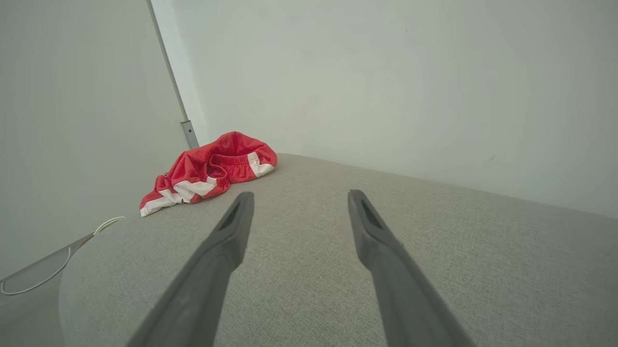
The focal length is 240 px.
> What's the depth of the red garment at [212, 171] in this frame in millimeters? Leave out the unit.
459
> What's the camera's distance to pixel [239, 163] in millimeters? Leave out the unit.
461
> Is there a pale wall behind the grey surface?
Yes, a pale wall rises behind the grey surface.
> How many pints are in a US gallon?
There are 8 US pints in a US gallon.
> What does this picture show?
A robot gripper's two dark fingers reach over a grey surface, with a crumpled red and white piece of clothing lying near the far left edge and pale walls behind.
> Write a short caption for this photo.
Gripper facing a crumpled red and white garment
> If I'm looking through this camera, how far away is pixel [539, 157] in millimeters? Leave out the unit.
396
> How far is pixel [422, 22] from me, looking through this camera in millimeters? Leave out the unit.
436
